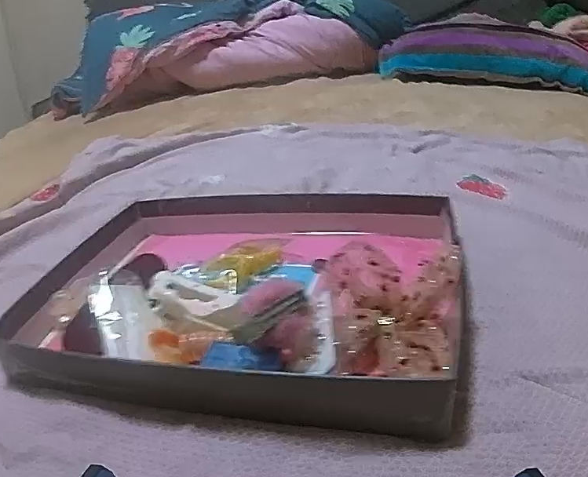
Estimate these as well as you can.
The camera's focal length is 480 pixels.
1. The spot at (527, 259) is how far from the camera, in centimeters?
35 cm
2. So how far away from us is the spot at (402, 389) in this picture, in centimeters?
21 cm
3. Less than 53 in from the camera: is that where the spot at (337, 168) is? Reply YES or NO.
YES
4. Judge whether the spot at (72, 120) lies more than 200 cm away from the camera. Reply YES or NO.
NO
